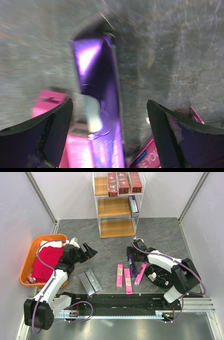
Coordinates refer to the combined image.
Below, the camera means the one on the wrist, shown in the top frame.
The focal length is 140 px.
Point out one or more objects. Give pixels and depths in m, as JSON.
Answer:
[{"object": "box", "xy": [102, 105], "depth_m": 0.141}]

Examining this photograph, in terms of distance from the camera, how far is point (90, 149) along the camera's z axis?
0.16 meters

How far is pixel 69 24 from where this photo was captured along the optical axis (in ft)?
0.56

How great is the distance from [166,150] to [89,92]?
0.08m

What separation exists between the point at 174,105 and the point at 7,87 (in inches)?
10.08

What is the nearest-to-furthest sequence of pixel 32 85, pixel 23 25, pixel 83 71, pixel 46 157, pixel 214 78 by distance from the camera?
pixel 46 157 < pixel 83 71 < pixel 214 78 < pixel 23 25 < pixel 32 85

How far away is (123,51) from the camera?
0.17 meters

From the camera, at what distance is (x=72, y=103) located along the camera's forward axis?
0.15 meters

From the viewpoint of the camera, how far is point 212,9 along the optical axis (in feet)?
0.45

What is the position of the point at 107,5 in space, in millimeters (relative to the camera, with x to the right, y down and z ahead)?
(-4, -90, 155)

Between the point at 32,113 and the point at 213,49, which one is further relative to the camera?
the point at 32,113

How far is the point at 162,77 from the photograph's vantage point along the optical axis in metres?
0.17

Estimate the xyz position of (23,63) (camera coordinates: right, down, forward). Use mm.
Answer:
(-131, -32, 201)

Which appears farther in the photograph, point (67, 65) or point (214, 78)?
point (67, 65)

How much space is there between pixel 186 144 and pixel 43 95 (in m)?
0.18

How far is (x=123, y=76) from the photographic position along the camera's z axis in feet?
0.58

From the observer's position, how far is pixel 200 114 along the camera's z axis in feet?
0.57

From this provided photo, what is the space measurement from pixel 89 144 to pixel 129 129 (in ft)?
0.21
